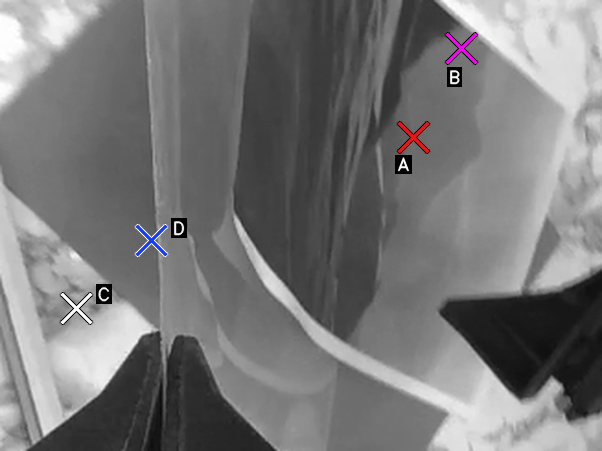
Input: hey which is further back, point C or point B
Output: point B
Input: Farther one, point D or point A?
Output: point A
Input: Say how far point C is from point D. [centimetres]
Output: 6.3 cm
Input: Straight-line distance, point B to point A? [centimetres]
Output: 8.6 cm
